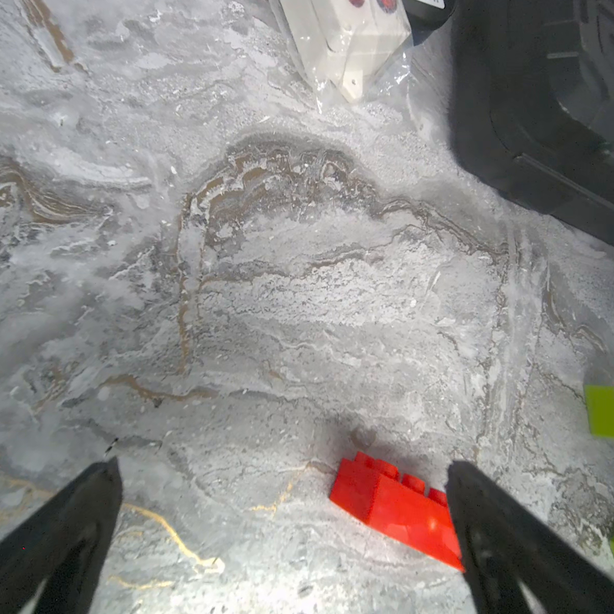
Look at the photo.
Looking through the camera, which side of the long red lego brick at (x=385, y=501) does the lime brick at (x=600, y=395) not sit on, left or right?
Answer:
left
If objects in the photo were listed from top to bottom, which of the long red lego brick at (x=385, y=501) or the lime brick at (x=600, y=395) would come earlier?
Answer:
the lime brick
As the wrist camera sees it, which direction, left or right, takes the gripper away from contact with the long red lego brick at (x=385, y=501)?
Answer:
left
